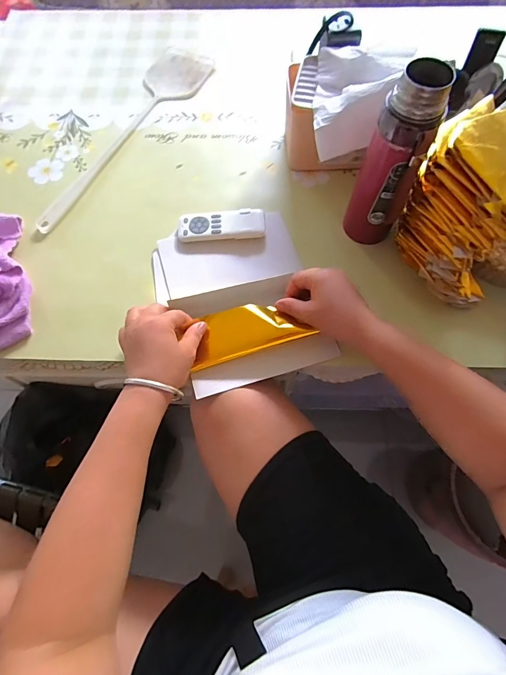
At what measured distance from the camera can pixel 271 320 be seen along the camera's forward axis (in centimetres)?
43.9

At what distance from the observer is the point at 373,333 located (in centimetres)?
37.8

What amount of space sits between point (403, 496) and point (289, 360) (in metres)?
0.589

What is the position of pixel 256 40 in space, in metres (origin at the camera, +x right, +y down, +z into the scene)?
(0.007, -0.574, 0.683)

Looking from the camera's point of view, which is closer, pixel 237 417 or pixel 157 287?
pixel 237 417

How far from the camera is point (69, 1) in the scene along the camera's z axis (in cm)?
105.9

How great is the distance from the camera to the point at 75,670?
9.85 inches

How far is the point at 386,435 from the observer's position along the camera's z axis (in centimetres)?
94.7

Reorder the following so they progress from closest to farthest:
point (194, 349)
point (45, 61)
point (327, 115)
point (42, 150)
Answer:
point (194, 349) < point (327, 115) < point (42, 150) < point (45, 61)

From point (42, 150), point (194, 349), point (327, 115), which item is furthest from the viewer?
point (42, 150)

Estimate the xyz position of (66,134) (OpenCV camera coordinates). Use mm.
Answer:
(-323, -352, 613)

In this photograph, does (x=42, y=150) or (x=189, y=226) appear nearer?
(x=189, y=226)

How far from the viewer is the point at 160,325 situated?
38.9 centimetres

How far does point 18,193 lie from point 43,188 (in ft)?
0.126

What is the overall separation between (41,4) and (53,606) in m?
1.537

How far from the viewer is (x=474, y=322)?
0.471 meters

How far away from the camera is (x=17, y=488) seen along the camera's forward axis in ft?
2.019

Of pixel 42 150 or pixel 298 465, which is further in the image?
pixel 42 150

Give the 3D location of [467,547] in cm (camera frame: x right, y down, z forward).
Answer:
(36.2, 35.4, 59.7)

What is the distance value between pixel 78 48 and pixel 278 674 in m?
0.996

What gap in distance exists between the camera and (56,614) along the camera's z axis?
0.256 m

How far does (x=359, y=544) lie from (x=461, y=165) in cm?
46.4

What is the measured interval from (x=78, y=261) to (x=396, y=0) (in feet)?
3.990
